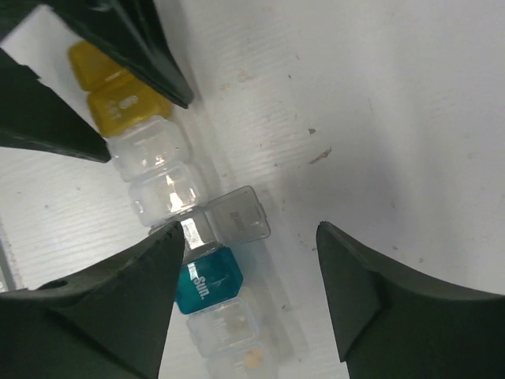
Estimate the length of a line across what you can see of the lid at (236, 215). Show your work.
Actual size ~ 2.9 cm
Edges: (227, 194), (247, 241)
Size in the image = sqrt((247 - 227)**2 + (241 - 194)**2) = 51 px
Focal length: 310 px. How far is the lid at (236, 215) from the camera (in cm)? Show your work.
Depth = focal length * actual size / size in the image = 310 * 2.9 / 51 = 17.6 cm
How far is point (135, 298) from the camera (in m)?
0.09
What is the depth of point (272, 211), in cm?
19.3
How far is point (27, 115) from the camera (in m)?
0.15
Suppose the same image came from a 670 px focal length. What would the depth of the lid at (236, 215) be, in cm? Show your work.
Depth = focal length * actual size / size in the image = 670 * 2.9 / 51 = 38.1 cm
